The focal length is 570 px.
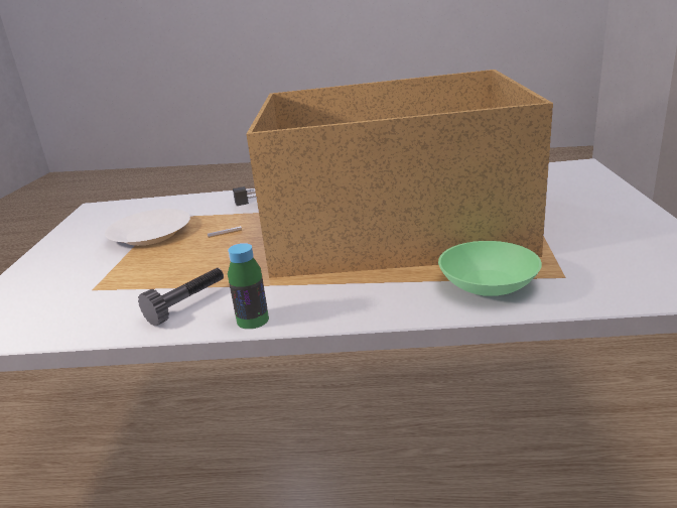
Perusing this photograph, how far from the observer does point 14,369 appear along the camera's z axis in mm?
741

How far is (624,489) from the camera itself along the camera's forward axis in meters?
1.196

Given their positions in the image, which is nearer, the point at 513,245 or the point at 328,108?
the point at 513,245

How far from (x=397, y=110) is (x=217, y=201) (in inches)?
16.58

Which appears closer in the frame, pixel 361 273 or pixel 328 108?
pixel 361 273

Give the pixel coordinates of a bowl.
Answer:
[490,267]

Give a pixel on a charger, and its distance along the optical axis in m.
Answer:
(242, 196), 1.148 m

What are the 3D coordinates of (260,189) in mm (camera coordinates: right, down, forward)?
(-110, -90, 798)

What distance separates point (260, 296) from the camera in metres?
0.725

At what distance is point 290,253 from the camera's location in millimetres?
841

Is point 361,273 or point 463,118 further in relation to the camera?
point 361,273

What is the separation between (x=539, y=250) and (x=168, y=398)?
1127mm

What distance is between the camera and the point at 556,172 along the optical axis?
1.159 m

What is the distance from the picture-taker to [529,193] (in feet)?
2.632

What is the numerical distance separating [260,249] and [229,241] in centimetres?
7.6

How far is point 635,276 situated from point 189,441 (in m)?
1.082

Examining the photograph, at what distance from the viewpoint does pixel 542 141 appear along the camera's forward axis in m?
0.771

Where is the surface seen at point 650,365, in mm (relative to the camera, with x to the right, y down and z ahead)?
(810, 290, 1538)

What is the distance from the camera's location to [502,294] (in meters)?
0.741

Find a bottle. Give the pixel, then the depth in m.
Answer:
(247,287), 0.709 m

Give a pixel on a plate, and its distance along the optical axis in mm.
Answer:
[147, 227], 1084 mm
